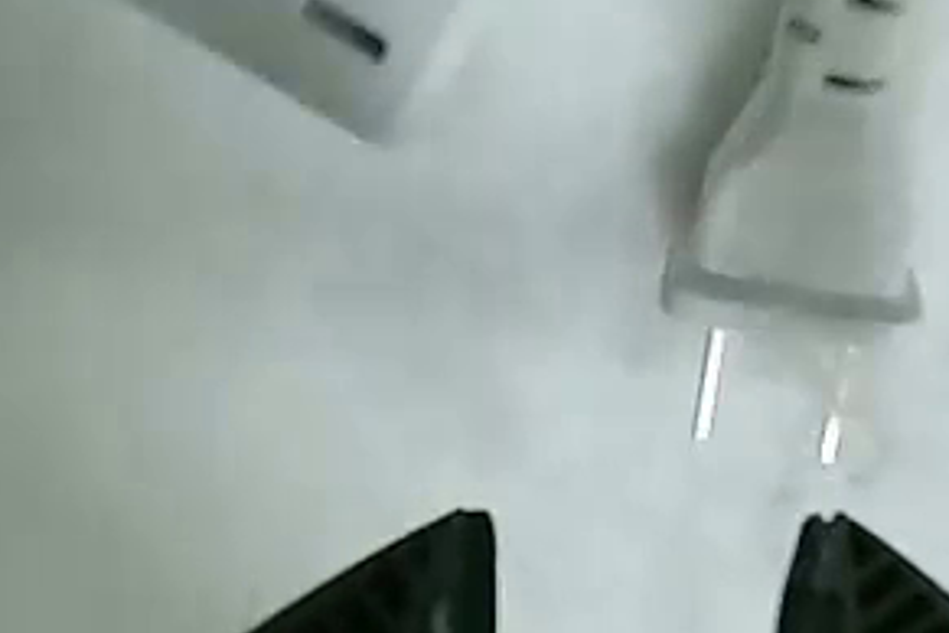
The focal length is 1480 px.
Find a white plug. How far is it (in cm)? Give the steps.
Pixel: (797, 249)
Opposite edges: (721, 145), (910, 227)
Apparent size = √((910 − 721)² + (227 − 145)²) = 206 px
True size ≈ 2.0 cm
Distance from the camera = focal length × true size / apparent size = 1480 × 2.0 / 206 = 14.4 cm
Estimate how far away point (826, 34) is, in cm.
12.9
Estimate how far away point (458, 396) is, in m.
0.159
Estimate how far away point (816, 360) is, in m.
0.151
